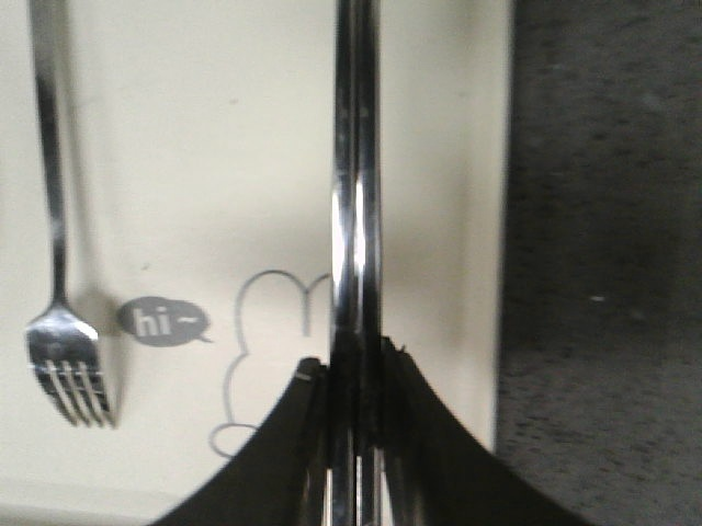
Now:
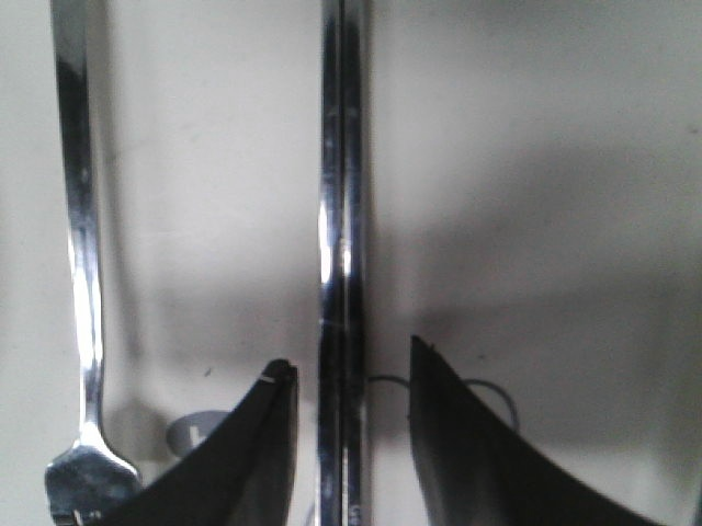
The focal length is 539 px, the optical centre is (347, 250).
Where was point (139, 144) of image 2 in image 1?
[91, 101]
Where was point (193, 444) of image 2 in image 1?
[138, 322]
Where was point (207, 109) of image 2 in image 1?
[137, 75]
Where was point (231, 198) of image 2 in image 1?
[156, 138]
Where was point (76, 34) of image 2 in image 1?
[46, 26]
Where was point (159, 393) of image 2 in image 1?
[111, 284]
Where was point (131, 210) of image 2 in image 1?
[86, 149]
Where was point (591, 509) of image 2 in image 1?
on the gripper
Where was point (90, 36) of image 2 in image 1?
[56, 27]
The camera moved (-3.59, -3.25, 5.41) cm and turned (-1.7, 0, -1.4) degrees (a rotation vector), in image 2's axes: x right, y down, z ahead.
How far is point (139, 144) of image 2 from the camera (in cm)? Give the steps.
Match in image 1: (91, 101)
Lens distortion: small
Without the rotation = (91, 101) rotated by (1.7, 0, 1.4) degrees = (93, 77)
Shift in y = 77 - 144 = -67 px
Pixels from centre = 77 - 250 = -173 px
Depth = (focal length * move down - pixels from centre * move ahead) / shift = (539 * (-3.25) - (-173) * 5.41) / (-67) = (-1751.75 - (-935.93)) / (-67) = -815.82 / (-67) = 12.2 cm
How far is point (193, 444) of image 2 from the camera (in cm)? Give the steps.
Match in image 1: (138, 322)
Lens distortion: small
Without the rotation = (138, 322) rotated by (1.7, 0, 1.4) degrees = (137, 301)
Shift in y = 301 - 444 = -143 px
Pixels from centre = 301 - 250 = 51 px
Depth = (focal length * move down - pixels from centre * move ahead) / shift = (539 * (-3.25) - 51 * 5.41) / (-143) = (-1751.75 - 275.91) / (-143) = -2027.66 / (-143) = 14.2 cm
